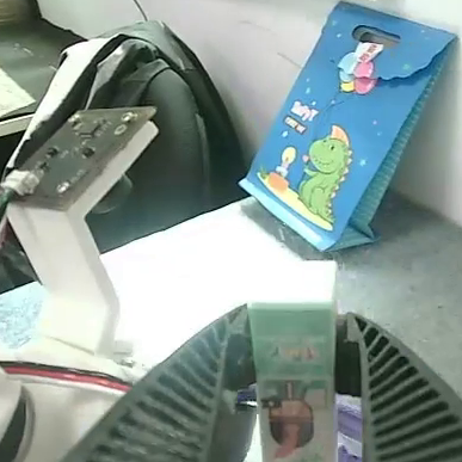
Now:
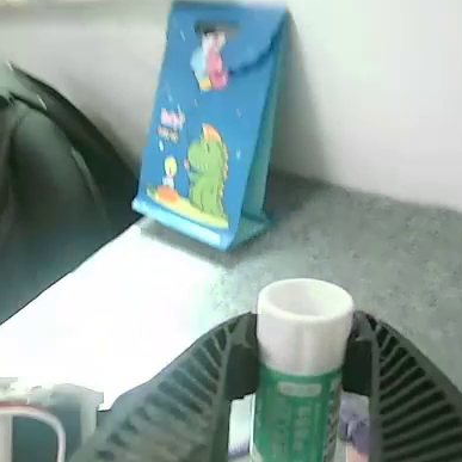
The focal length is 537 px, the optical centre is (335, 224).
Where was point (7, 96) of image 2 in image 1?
[153, 49]
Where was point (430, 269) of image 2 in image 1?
out of view
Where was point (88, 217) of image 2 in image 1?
[193, 184]
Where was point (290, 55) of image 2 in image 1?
[446, 79]
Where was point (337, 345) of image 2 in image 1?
moved
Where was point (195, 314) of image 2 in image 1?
hidden
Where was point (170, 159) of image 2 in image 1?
[290, 149]
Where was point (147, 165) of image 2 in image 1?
[265, 148]
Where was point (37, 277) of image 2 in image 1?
[128, 226]
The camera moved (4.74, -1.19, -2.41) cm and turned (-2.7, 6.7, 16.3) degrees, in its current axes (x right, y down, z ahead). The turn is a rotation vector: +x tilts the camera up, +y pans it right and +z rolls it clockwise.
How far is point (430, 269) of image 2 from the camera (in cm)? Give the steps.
Match in image 1: out of view, so can't triangulate
Depth by eye ≈ 53.6 cm
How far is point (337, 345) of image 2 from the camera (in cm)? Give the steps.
Match in image 1: it moved, so can't triangulate
Depth by eye ≈ 11.8 cm
